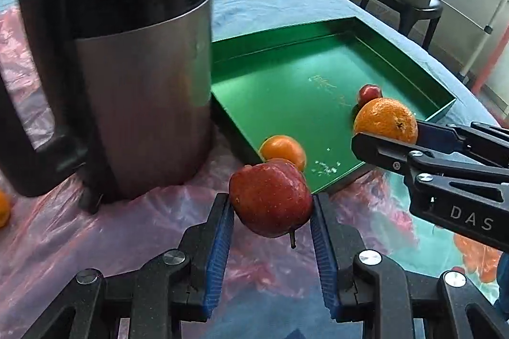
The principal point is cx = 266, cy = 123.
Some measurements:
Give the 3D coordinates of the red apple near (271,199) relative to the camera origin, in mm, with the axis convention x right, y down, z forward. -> (1, 26, 102)
